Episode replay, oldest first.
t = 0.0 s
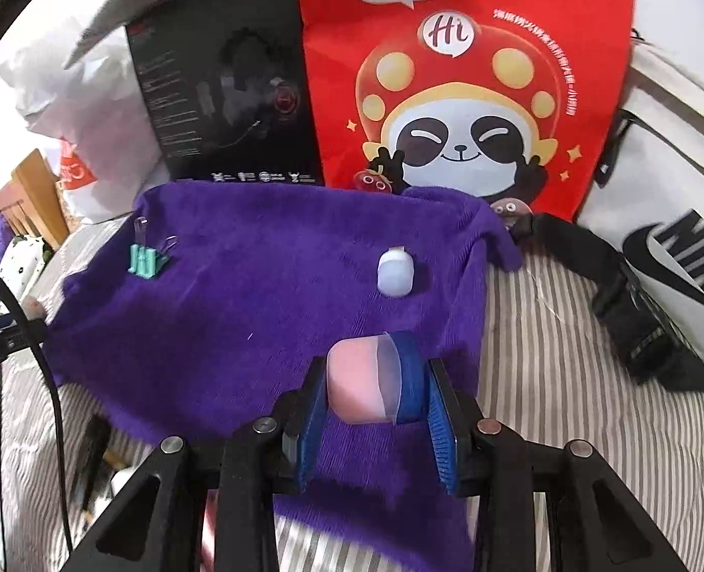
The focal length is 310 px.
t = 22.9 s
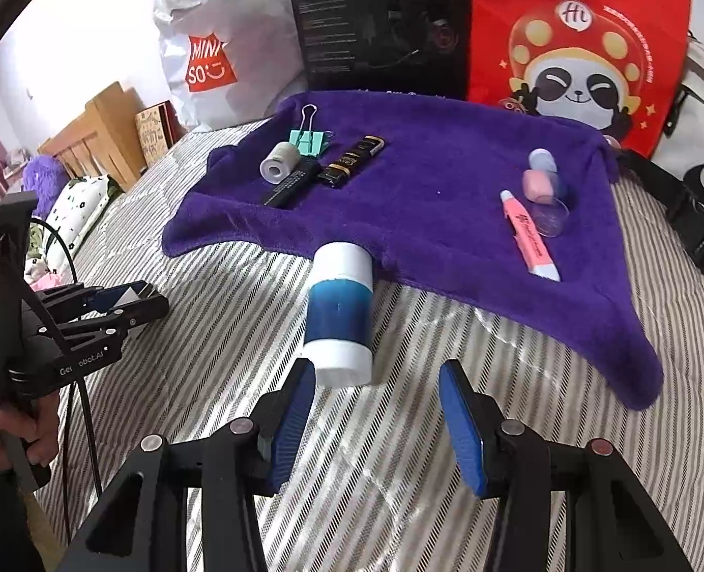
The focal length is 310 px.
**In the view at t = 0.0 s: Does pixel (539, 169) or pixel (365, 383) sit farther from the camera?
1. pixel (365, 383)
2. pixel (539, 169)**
2. pixel (539, 169)

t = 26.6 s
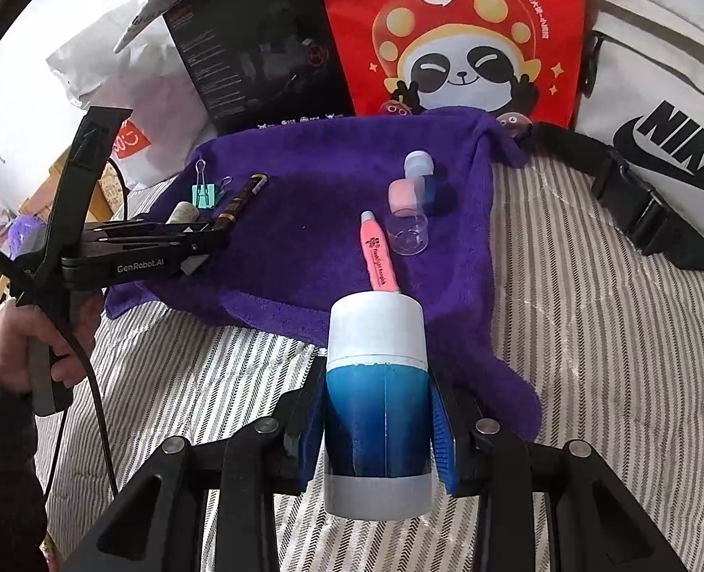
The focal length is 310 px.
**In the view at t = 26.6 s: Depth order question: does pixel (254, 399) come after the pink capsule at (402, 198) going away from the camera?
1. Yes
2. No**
2. No

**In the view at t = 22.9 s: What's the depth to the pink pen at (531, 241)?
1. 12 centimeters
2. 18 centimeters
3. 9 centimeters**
2. 18 centimeters

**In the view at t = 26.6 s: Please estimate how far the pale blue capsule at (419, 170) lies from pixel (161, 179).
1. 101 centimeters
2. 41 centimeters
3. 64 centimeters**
2. 41 centimeters

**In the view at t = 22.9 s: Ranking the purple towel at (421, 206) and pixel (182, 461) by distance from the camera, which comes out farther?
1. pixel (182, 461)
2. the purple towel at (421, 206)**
2. the purple towel at (421, 206)

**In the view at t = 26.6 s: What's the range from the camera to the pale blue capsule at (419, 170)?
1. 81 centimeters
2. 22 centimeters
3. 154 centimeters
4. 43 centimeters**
2. 22 centimeters

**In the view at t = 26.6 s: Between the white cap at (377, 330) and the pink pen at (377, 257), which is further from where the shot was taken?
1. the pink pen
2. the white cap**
1. the pink pen

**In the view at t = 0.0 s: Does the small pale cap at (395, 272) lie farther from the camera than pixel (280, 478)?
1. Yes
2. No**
1. Yes

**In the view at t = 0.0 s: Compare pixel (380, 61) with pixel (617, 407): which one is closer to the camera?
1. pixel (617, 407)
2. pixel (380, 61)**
1. pixel (617, 407)

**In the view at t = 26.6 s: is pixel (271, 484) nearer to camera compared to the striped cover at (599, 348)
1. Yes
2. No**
1. Yes

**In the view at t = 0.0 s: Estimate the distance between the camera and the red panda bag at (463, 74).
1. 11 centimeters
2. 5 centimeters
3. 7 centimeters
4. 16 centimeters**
4. 16 centimeters

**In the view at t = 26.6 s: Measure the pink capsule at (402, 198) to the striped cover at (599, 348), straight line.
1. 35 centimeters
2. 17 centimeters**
2. 17 centimeters

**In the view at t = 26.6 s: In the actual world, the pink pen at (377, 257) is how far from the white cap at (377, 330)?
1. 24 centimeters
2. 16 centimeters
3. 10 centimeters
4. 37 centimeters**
3. 10 centimeters

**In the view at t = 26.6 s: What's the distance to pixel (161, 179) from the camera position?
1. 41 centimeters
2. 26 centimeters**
1. 41 centimeters

